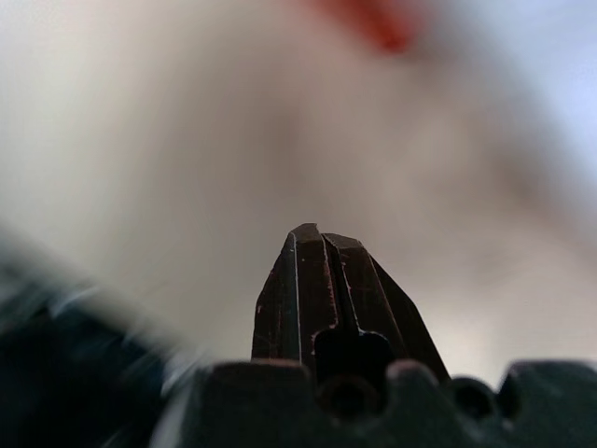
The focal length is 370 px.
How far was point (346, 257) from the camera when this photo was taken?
7.6 cm

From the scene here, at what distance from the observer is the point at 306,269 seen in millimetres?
72

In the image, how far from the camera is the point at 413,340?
0.063m

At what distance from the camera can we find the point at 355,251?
3.10 inches

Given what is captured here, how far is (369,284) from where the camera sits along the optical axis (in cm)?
7.0

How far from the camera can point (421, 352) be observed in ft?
0.200

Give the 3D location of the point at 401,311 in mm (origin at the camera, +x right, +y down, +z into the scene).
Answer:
(20, 17, 68)

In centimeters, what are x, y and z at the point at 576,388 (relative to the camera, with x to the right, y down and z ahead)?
(3.9, 2.3, 5.0)

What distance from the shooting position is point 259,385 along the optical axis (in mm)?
50

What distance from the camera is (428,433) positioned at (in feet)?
0.156

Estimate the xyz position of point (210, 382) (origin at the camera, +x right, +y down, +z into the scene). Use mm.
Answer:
(-11, 22, 49)

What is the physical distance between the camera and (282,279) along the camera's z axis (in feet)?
0.239
